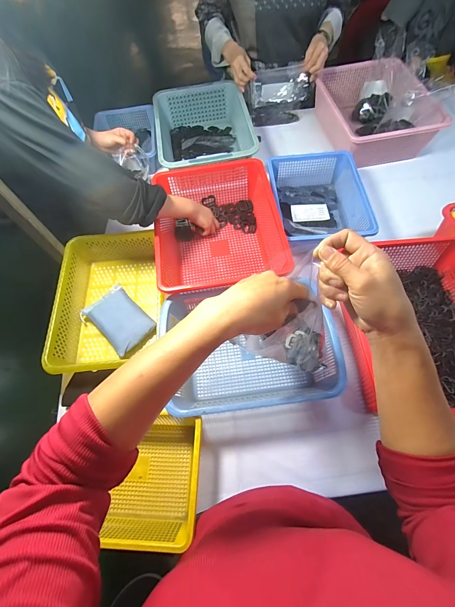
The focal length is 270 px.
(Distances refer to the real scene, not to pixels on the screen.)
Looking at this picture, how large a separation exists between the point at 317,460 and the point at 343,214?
653 mm

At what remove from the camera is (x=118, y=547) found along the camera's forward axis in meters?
0.42

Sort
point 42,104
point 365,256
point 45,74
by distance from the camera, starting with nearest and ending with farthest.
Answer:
1. point 365,256
2. point 42,104
3. point 45,74

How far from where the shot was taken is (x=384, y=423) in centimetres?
30.6

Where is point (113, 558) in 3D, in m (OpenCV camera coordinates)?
(-0.223, 0.498, 0.536)

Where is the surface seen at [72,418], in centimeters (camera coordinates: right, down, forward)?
(-12.6, 9.4, 22.4)

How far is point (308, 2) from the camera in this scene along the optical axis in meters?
0.84

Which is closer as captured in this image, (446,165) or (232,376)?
(232,376)

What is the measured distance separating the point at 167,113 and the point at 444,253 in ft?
3.30

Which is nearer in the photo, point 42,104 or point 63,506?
point 63,506

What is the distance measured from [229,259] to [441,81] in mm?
1359

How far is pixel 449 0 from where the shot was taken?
1.00 m

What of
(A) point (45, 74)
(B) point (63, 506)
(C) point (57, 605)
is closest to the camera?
(C) point (57, 605)

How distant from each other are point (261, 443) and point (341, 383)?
208mm

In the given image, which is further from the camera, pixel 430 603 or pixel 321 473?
pixel 321 473

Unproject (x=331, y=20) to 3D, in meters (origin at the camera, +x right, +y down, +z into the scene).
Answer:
(0.342, -0.928, 0.901)

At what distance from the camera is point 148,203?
0.60 meters

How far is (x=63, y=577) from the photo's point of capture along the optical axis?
0.553ft

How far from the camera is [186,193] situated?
824 mm

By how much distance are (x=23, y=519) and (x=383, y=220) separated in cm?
95.4

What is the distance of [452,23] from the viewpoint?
1074 mm

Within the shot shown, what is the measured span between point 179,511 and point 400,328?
519 mm

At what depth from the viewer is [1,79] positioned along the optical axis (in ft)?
1.38
